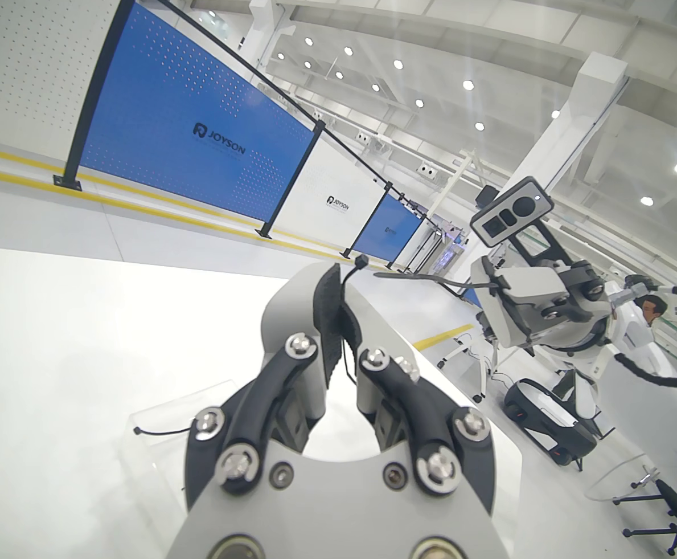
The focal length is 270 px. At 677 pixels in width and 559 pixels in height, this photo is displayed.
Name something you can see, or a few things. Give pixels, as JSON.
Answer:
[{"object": "zip tie", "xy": [360, 263]}]

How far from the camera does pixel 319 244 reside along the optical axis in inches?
125.67

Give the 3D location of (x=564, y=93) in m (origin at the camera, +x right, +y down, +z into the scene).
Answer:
(3.093, -2.553, 3.488)

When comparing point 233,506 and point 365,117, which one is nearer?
point 233,506

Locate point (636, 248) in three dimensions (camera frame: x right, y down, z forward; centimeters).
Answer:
(472.4, -49.2, 396.7)

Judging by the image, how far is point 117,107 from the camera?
1.402 m

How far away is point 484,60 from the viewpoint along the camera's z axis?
3948 mm

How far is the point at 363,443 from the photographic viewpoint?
341mm

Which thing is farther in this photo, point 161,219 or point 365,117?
point 365,117

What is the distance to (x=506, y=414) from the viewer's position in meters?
2.518

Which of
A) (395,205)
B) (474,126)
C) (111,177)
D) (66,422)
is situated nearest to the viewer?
(66,422)

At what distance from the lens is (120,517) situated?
162mm

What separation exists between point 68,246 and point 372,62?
571.3cm

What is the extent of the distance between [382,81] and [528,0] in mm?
2683

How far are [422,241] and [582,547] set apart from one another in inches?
153.07

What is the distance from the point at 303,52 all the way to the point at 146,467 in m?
6.930

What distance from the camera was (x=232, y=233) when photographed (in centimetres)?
228.1

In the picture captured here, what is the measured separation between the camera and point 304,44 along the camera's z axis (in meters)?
5.210
